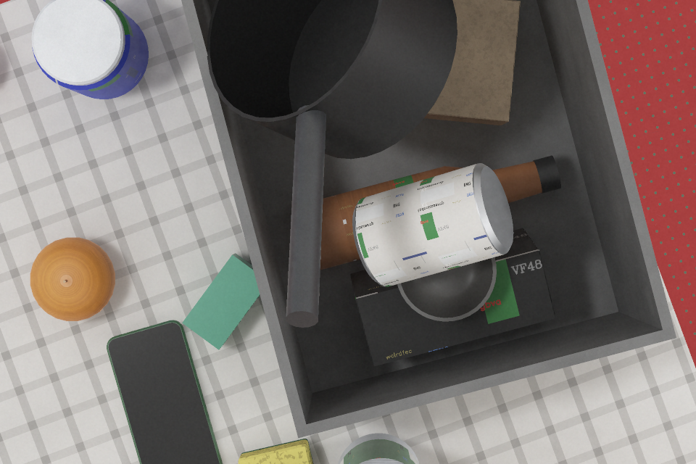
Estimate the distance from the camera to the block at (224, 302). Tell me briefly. The camera depth at the block at (224, 302) is 1.50 m.
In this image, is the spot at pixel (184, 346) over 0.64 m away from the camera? yes
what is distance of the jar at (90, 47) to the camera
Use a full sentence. From where the picture was taken, the jar at (90, 47) is about 1.38 m away.
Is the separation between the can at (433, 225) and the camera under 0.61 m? no
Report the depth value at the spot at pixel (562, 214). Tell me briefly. The spot at pixel (562, 214) sits 1.53 m from the camera.
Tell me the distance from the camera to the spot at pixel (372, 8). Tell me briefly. The depth of the spot at pixel (372, 8) is 1.35 m.
